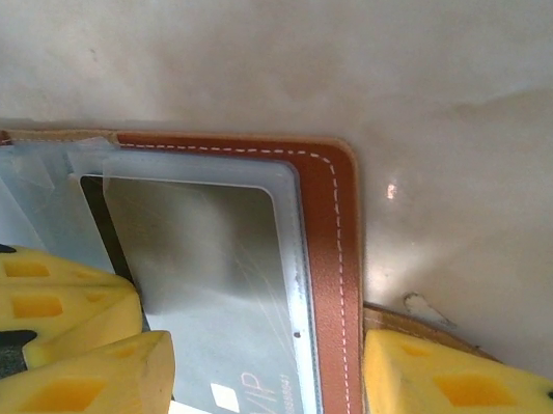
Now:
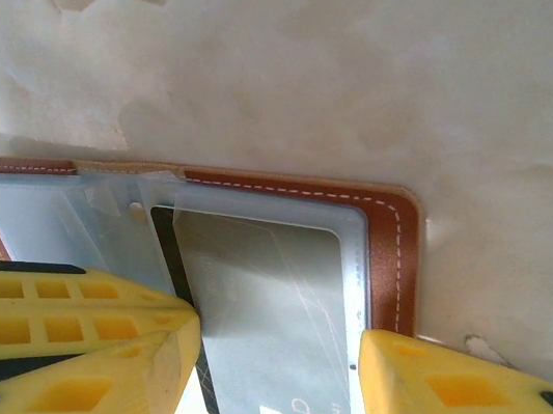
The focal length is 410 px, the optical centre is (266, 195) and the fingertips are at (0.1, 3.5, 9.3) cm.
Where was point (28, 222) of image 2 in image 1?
out of view
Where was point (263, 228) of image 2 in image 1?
[194, 191]
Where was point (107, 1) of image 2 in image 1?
out of view
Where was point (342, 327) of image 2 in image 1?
[283, 293]
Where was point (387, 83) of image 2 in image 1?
[305, 23]
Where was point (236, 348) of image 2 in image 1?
[181, 324]
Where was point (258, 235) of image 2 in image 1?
[190, 199]
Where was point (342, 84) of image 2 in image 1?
[261, 27]
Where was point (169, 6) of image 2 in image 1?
out of view
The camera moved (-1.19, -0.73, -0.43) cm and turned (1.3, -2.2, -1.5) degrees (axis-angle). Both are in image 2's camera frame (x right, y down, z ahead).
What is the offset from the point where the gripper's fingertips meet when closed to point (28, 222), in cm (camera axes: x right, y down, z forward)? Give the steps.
In image 1: out of view, so can't triangulate
Depth by eye ≈ 13.9 cm
Right of the camera = (x - centre x) × depth / focal length = (28 - 266) × 13.9 / 410 = -8.1 cm
Down from the camera = (y - centre y) × depth / focal length = (222 - 195) × 13.9 / 410 = 0.9 cm
From the fingertips = (right, down, depth) - fingertips = (-8.1, 0.9, 13.9) - (0.1, 3.5, 9.3) = (-8.2, -2.6, 4.6) cm
Is that point where the fingertips would close? no
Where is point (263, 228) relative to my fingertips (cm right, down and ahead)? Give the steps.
In image 1: (194, 191)
Lens distortion: small
Corrected for the turn = (194, 191) rotated by (-1.3, 2.2, 1.5) degrees = (210, 199)
Disparity in x = 210 - 263 = -53 px
Pixels from centre = 210 - 266 = -56 px
Depth = (focal length × move right - pixels from centre × move ahead) / disparity = (410 × (-1.19) - (-56) × (-0.43)) / (-53) = (-487.9 - 24.08) / (-53) = -511.98 / (-53) = 9.7 cm
Right of the camera = (x - centre x) × depth / focal length = (263 - 266) × 9.7 / 410 = -0.1 cm
Down from the camera = (y - centre y) × depth / focal length = (228 - 195) × 9.7 / 410 = 0.8 cm
From the fingertips = (right, down, depth) - fingertips = (-0.1, 0.8, 9.7) - (0.1, 3.5, 9.3) = (-0.2, -2.7, 0.4) cm
Is that point where the fingertips would close? no
